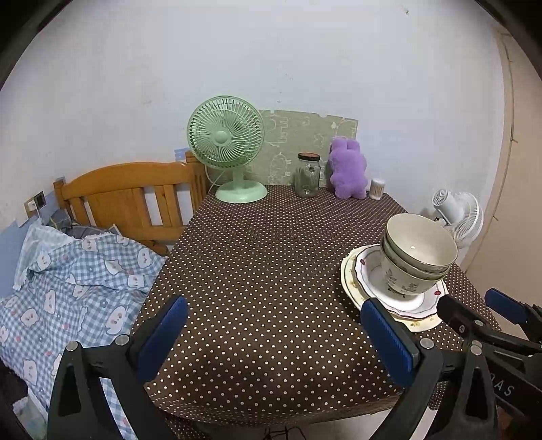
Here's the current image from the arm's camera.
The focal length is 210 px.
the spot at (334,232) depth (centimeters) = 50.0
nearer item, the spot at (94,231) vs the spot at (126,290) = spot at (126,290)
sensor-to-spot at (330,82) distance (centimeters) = 56.1
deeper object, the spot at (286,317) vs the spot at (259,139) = spot at (259,139)
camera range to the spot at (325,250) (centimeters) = 43.5
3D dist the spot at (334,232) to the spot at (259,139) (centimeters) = 30.7
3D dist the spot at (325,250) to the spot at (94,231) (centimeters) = 99.6
